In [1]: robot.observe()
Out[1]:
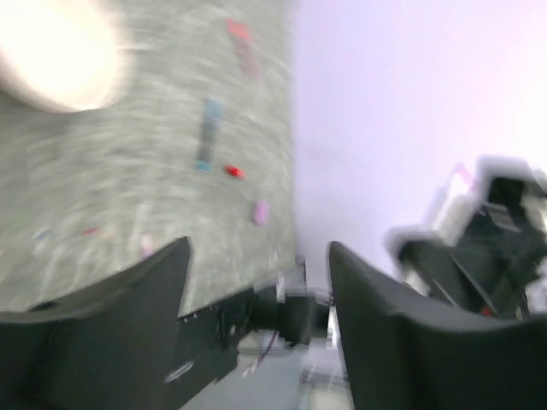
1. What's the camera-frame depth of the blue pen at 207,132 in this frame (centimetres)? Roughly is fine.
about 52 cm
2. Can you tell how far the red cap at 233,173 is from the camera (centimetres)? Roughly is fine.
about 57 cm
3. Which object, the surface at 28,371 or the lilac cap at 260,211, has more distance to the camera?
the lilac cap at 260,211
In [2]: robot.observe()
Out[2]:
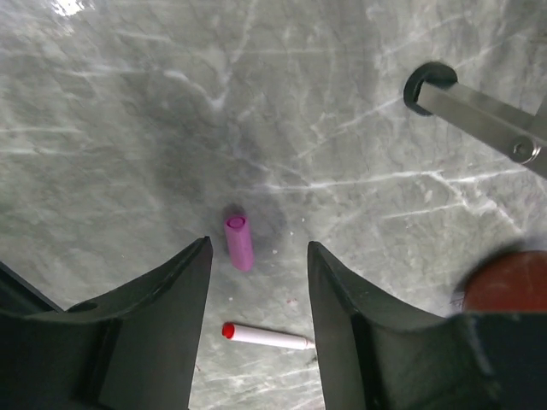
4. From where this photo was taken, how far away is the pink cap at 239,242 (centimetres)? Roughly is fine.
about 17 cm
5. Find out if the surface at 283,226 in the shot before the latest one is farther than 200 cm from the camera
nope
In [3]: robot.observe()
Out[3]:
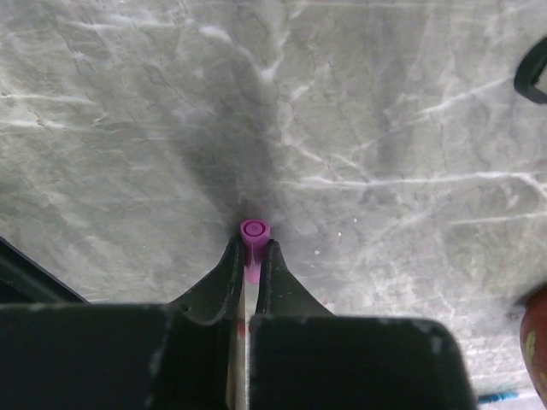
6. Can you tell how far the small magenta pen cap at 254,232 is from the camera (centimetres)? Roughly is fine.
about 14 cm
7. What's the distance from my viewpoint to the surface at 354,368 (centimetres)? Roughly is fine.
about 3 cm
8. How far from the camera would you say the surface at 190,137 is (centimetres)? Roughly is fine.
about 11 cm
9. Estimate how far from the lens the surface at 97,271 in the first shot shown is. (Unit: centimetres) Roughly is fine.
about 35 cm
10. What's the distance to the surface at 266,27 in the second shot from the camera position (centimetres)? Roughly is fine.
about 12 cm
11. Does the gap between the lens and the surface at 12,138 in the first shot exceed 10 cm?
yep
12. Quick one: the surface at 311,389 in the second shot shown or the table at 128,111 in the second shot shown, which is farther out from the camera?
the surface at 311,389 in the second shot shown
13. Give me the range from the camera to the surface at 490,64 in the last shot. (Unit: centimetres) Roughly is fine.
about 11 cm
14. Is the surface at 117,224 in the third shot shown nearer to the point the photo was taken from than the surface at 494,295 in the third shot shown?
yep
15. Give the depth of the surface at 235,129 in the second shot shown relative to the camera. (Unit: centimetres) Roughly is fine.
about 14 cm
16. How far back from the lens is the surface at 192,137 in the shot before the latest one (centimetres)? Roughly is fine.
about 14 cm
